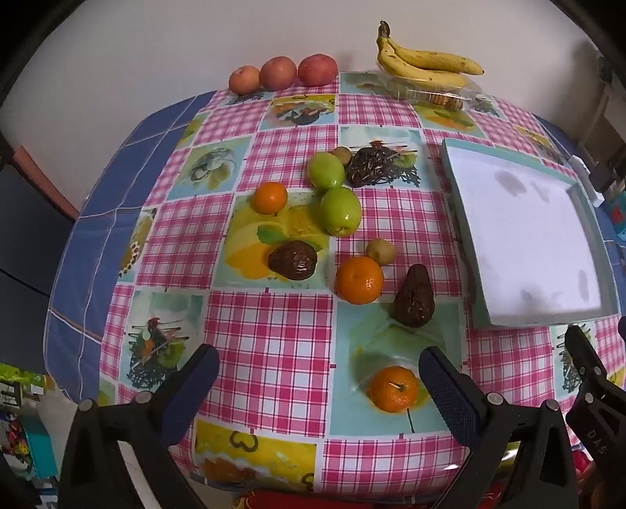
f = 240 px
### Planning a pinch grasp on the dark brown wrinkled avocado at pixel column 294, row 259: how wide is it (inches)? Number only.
1.5

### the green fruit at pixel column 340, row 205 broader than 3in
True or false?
false

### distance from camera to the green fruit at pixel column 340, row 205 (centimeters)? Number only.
19.6

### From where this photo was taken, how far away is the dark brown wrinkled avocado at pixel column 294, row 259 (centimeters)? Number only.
18.6

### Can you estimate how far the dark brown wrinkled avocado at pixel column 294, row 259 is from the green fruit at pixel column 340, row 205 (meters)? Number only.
0.060

